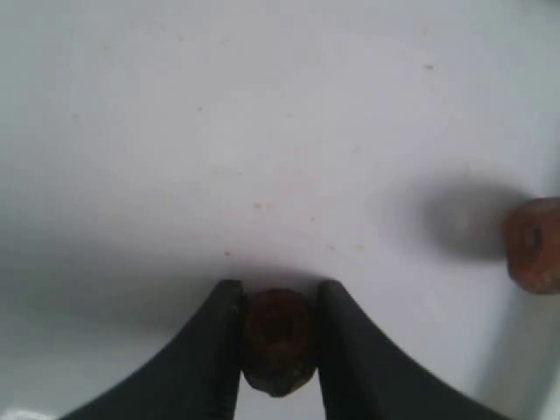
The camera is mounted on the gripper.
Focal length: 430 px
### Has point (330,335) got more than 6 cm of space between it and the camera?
yes

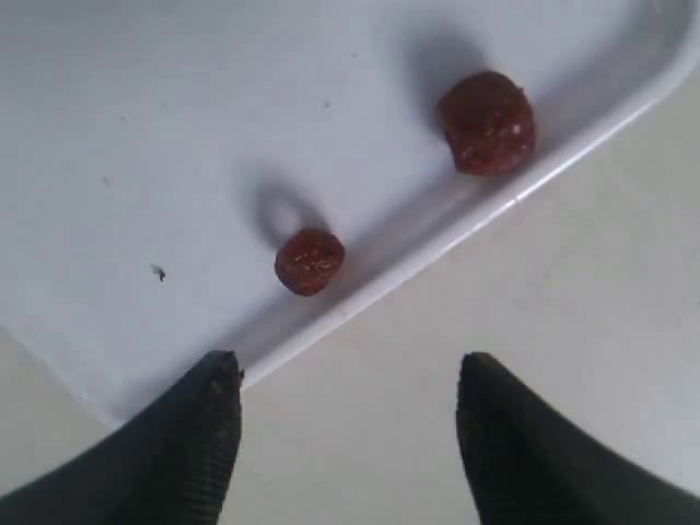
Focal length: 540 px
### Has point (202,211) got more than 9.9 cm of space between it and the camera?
yes

